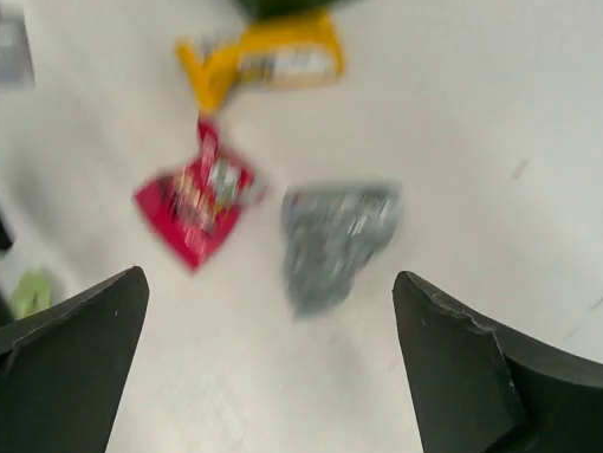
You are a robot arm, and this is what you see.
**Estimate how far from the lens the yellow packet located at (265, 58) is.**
The yellow packet located at (265, 58) sits about 370 millimeters away.

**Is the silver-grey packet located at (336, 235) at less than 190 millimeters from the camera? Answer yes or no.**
no

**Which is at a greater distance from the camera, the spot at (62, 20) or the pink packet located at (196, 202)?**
It would be the spot at (62, 20).

